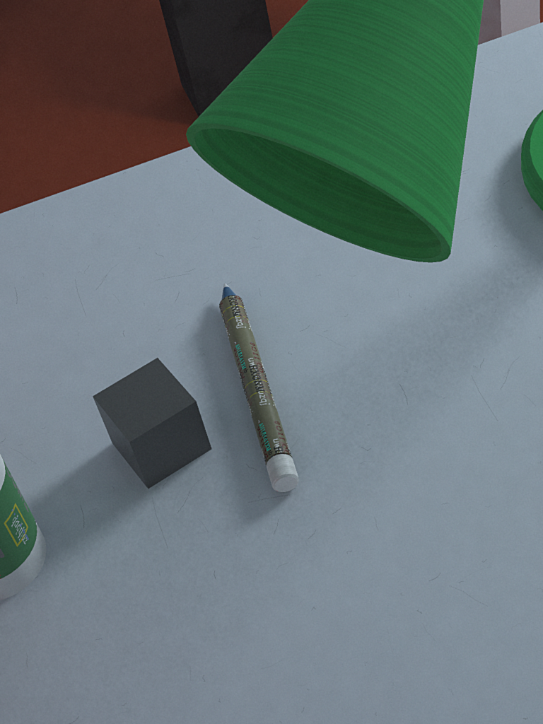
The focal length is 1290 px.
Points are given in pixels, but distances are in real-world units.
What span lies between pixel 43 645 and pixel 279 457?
0.445 feet

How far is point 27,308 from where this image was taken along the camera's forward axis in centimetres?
71.7

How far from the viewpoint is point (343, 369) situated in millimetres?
649

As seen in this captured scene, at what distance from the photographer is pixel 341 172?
459 mm

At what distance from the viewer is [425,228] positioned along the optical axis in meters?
0.437

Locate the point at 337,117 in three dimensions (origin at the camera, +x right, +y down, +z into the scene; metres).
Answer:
(0.019, -0.072, 0.379)

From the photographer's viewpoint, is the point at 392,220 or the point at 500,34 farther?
the point at 500,34

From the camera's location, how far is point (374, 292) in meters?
0.681

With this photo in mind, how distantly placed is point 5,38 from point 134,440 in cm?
222.4

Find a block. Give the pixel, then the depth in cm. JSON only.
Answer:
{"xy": [153, 422], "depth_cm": 59.8}

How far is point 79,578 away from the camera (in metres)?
0.591

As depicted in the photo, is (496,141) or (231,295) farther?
(496,141)

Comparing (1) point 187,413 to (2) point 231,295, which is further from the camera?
(2) point 231,295

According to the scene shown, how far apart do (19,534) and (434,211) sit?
274 mm

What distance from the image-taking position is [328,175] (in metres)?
0.460

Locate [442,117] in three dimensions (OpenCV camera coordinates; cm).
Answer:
(5.2, -7.5, 39.6)

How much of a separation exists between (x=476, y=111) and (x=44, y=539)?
362 mm

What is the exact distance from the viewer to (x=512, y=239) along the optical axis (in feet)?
2.264
